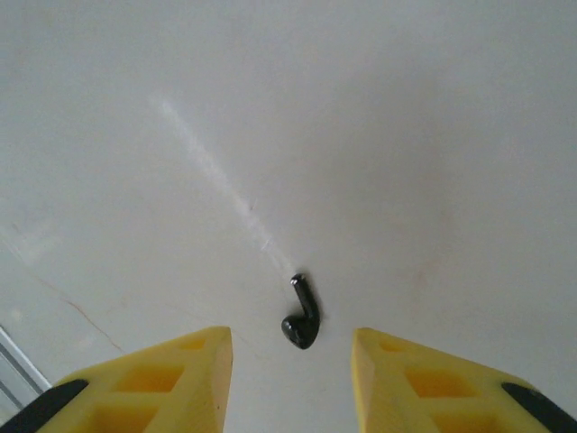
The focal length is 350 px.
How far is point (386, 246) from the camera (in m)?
0.138
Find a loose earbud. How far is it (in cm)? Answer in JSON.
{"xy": [303, 317], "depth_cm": 15.6}
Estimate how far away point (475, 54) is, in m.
0.111
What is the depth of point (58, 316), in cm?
20.4
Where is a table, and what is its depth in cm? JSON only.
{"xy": [406, 135], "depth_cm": 12.3}
